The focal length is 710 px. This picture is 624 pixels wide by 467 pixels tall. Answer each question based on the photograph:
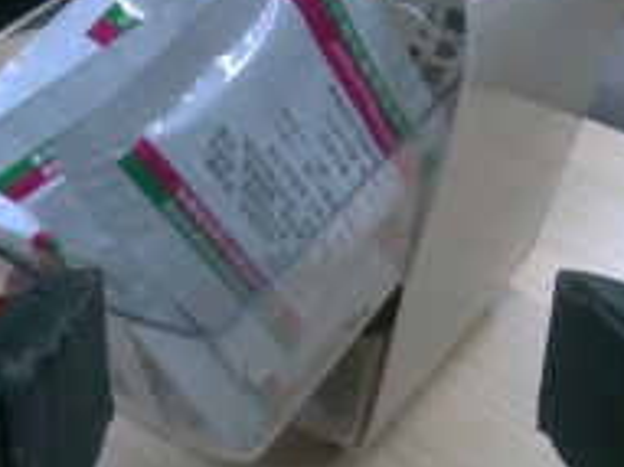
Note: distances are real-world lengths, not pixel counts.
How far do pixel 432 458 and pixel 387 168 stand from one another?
158 millimetres

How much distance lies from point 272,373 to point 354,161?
0.051 metres

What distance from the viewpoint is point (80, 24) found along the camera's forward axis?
194mm

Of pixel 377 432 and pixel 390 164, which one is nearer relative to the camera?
pixel 390 164

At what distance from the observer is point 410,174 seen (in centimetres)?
17.5

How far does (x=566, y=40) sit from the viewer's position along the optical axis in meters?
0.223

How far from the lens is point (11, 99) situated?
18.7 centimetres

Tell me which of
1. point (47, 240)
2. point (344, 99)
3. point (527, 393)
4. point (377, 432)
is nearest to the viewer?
point (47, 240)

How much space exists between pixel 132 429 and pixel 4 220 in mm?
164

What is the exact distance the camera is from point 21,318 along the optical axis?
81mm

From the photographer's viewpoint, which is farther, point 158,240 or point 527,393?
point 527,393

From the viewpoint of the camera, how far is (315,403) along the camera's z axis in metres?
0.248

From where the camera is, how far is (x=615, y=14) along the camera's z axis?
26.9 centimetres

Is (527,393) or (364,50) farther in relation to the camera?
(527,393)

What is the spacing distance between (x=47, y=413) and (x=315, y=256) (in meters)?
0.087

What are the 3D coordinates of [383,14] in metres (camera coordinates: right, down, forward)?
(0.016, -0.049, 0.164)

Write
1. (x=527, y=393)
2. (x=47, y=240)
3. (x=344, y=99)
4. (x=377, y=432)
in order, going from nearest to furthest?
(x=47, y=240) < (x=344, y=99) < (x=377, y=432) < (x=527, y=393)

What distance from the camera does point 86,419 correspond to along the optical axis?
8.6 centimetres

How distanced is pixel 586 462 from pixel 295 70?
0.301ft

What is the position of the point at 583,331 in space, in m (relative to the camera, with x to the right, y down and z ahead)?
(0.034, 0.013, 0.092)

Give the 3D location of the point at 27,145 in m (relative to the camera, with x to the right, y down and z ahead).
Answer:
(-0.059, -0.018, 0.145)

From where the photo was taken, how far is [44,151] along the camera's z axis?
0.146 metres

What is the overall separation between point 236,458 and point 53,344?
101 mm
